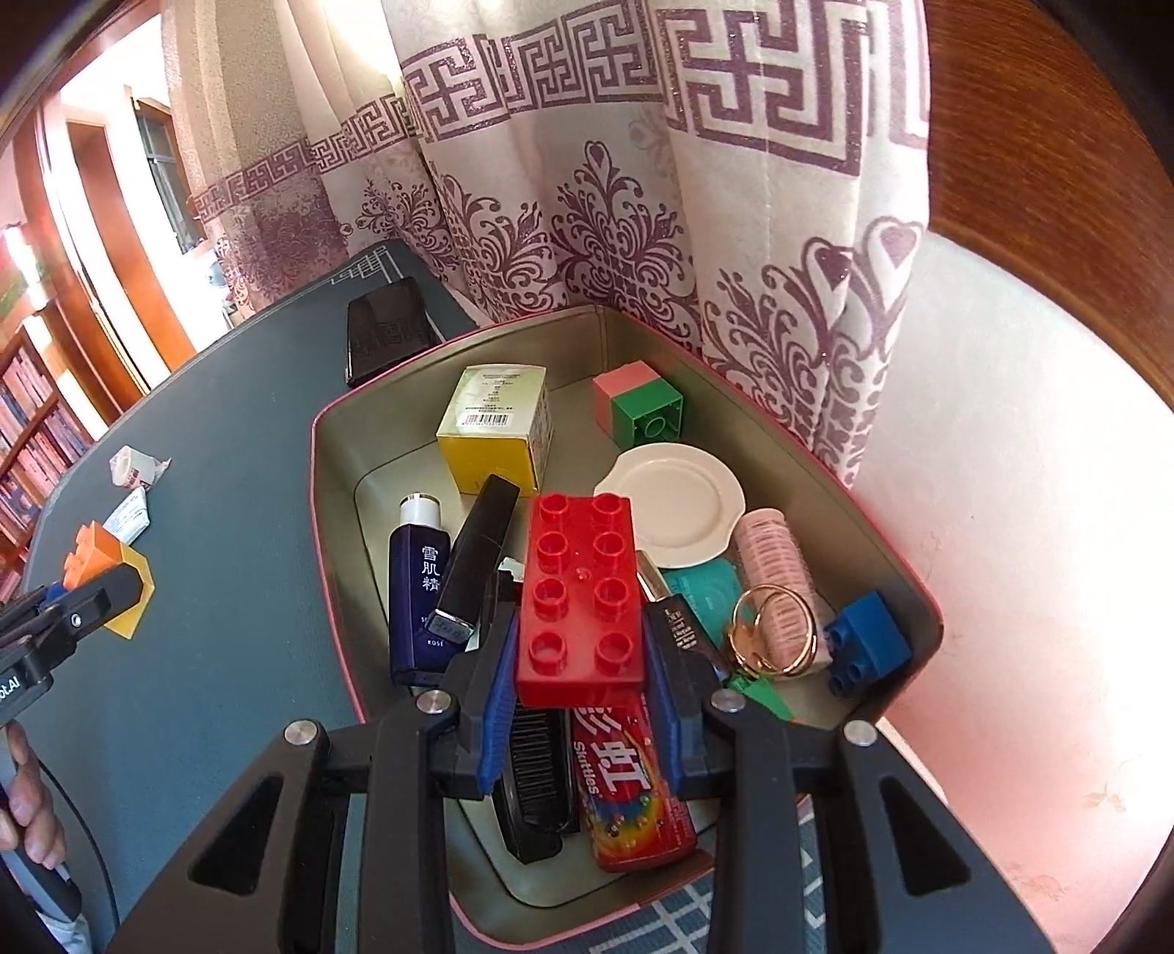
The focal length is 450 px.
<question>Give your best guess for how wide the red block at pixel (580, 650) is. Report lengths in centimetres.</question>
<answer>The real-world width of the red block at pixel (580, 650) is close to 3.0 cm.</answer>
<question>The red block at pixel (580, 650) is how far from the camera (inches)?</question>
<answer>Along the camera's viewing axis, the red block at pixel (580, 650) is 4.0 in out.</answer>
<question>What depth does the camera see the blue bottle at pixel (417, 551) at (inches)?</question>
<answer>Looking through the camera, the blue bottle at pixel (417, 551) is about 7.2 in away.</answer>
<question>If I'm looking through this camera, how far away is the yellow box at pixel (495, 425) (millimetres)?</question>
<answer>The yellow box at pixel (495, 425) sits 198 mm from the camera.</answer>
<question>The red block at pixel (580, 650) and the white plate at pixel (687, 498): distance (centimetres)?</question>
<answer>The actual distance between the red block at pixel (580, 650) and the white plate at pixel (687, 498) is close to 11.2 cm.</answer>
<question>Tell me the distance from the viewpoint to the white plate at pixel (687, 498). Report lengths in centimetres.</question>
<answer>The white plate at pixel (687, 498) lies at roughly 19.7 cm from the camera.</answer>
